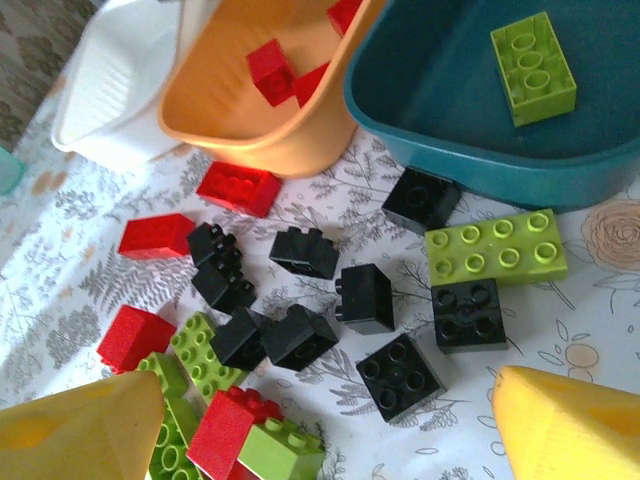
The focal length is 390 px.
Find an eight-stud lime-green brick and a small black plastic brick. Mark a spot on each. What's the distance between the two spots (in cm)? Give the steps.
Eight-stud lime-green brick: at (516, 249), depth ~ 19.2 cm
Small black plastic brick: at (398, 377), depth ~ 19.2 cm
Gap across the image ~ 8.6 cm
Depth gap = 19.2 - 19.2 = 0.0 cm
Straight-line distance = sqrt(gap across the image**2 + depth gap**2) = sqrt(8.6**2 + 0.0**2) = 8.6 cm
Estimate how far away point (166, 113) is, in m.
0.31
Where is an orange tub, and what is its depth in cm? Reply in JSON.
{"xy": [212, 107], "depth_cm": 35.0}
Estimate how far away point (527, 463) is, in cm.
7.9
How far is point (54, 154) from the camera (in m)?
0.52
